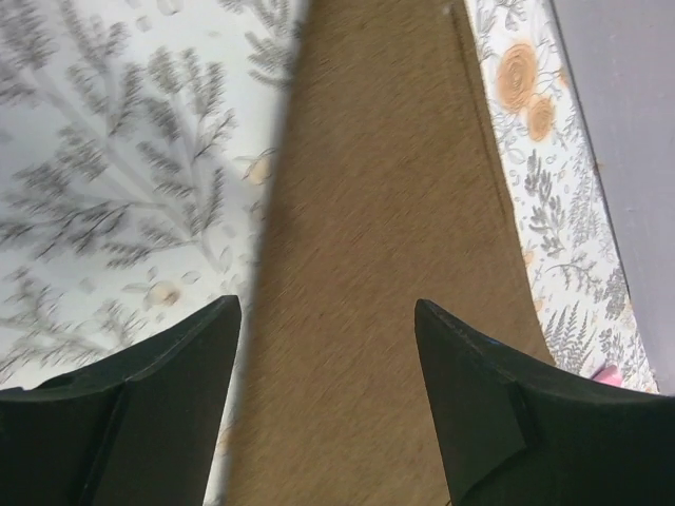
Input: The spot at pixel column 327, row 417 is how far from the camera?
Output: 25.4 centimeters
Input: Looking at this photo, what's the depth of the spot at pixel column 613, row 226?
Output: 39.4 centimeters
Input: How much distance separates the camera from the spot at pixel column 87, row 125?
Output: 14.4 centimeters
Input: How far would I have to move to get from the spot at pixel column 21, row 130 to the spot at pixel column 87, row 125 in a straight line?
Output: 1.9 centimeters
